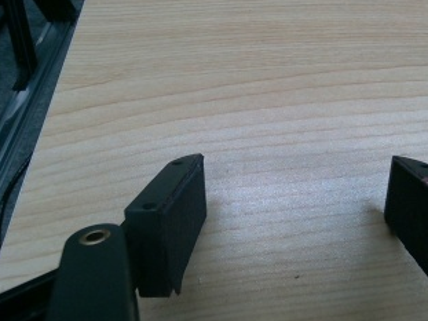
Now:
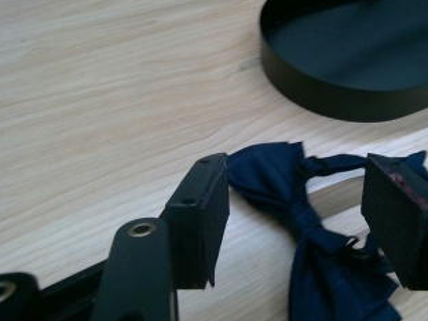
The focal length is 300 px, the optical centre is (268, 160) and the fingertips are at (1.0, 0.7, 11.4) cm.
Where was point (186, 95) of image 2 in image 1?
[400, 8]
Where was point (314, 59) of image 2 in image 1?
out of view
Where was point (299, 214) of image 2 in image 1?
out of view
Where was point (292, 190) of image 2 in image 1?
out of view
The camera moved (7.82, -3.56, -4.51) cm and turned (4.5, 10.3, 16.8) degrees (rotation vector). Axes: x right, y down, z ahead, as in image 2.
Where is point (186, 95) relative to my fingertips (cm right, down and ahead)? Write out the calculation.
Match in image 1: (400, 8)
Lens distortion: small
With the camera's turn undone = (400, 8) rotated by (-4.5, -10.3, -16.8) degrees = (296, 21)
Disparity in x = 296 - 186 = 110 px
Pixels from centre = 296 - 268 = 28 px
Depth = (focal length · move right - pixels from centre · move ahead) / disparity = (300 · 7.82 - 28 · (-4.51)) / 110 = (2346 - (-126.28)) / 110 = 2472.28 / 110 = 22.5 cm
Right of the camera = (x - centre x) · depth / focal length = (186 - 268) · 22.5 / 300 = -6.2 cm
Down from the camera = (y - centre y) · depth / focal length = (95 - 160) · 22.5 / 300 = -4.9 cm
Offset = (right, down, depth) - fingertips = (-6.2, -4.9, 22.5) - (1.0, 0.7, 11.4) = (-7.2, -5.6, 11.1) cm
Is that point where the fingertips would close? no
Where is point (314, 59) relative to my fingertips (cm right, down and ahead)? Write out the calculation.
Match in image 1: out of view, so can't triangulate
Estimated depth ≈ 24.4 cm
Right of the camera = (x - centre x) · depth / focal length = (314 - 268) · 24.4 / 300 = 3.7 cm
Down from the camera = (y - centre y) · depth / focal length = (59 - 160) · 24.4 / 300 = -8.2 cm
Offset = (right, down, depth) - fingertips = (3.7, -8.2, 24.4) - (1.0, 0.7, 11.4) = (2.7, -8.9, 13.0) cm
Is that point where the fingertips would close? no
